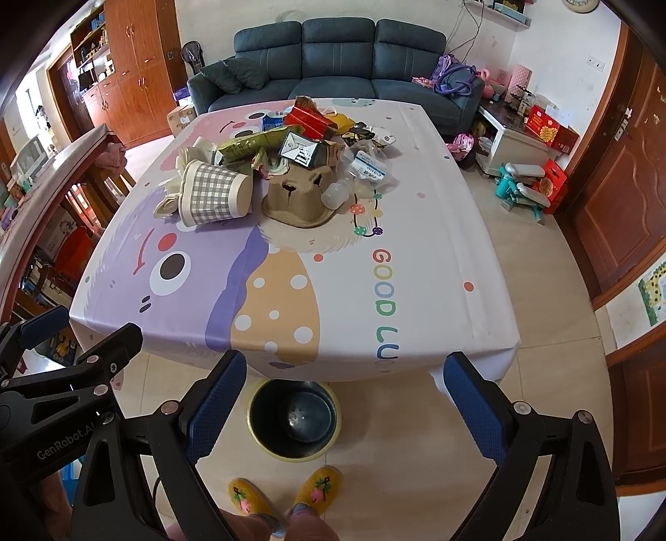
Tell me how far into the scene the spot at x=517, y=195 sits, measured from the camera.
=> It's roughly 134.3 centimetres from the lens.
Tell me how far it is between the spot at x=429, y=202 and the spot at x=365, y=259.
=> It's about 13.4 centimetres.
Compute the depth of the spot at x=321, y=212 in camera coordinates.
=> The depth is 29.4 centimetres.
which of the spot at x=348, y=383 and the spot at x=323, y=375 does the camera see from farther away
=> The farther one is the spot at x=348, y=383.
What distance is the spot at x=365, y=259 from the camera at?
=> Maybe 26.8 centimetres.
Any idea how far the spot at x=321, y=212 is from the spot at x=526, y=222?
=> Straight line: 161.1 centimetres.
How far does the spot at x=526, y=222 lie from the point of view of this shot?
=> It's 131.1 centimetres away.
Tell me how far it is between the spot at x=348, y=383 and the spot at x=323, y=375.
=> Somewhere around 59.5 centimetres.
